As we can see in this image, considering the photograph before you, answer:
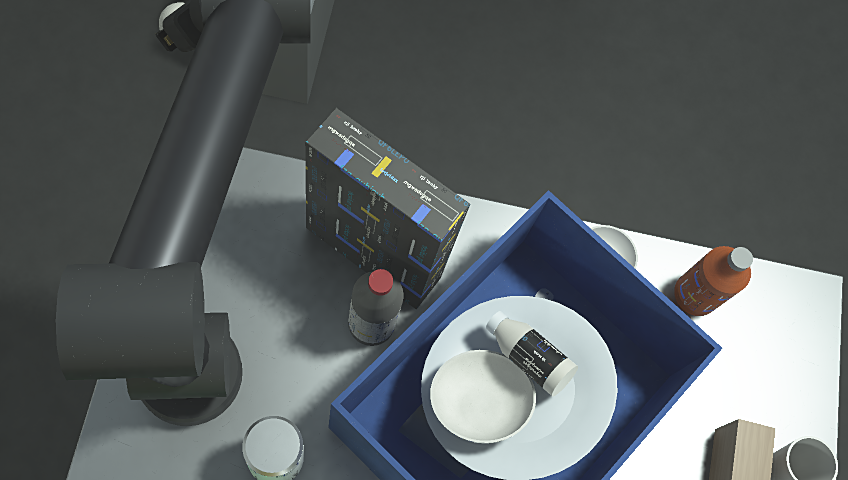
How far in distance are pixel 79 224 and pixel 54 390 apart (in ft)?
1.28

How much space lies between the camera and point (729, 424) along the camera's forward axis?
1.34m

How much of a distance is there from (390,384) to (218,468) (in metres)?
0.25

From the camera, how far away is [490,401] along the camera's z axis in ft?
4.14

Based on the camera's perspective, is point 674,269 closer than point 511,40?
Yes

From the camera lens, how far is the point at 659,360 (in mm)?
1393

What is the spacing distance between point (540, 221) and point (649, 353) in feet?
0.82

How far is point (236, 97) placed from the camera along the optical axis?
39.29 inches

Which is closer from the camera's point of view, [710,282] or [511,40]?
[710,282]

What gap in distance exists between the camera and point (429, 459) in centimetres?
132.6

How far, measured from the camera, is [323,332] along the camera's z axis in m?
1.37

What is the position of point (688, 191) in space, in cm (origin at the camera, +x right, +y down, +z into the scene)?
(67.2, -12.3, 249.8)

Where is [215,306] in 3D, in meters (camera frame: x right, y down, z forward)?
(-0.290, 0.093, 1.370)

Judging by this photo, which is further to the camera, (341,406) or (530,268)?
(530,268)

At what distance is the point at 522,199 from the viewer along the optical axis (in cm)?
244.0

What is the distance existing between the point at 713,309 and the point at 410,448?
0.48 m

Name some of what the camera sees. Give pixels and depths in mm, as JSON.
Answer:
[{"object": "box", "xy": [379, 206], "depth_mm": 1170}]

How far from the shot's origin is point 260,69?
1.03m
